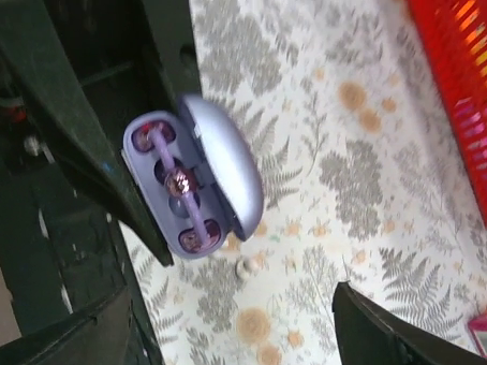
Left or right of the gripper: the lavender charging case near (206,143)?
Left.
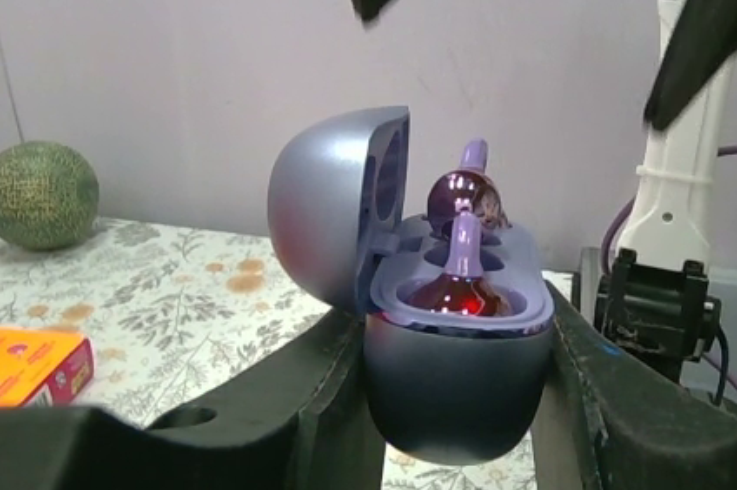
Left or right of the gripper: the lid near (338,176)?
Left.
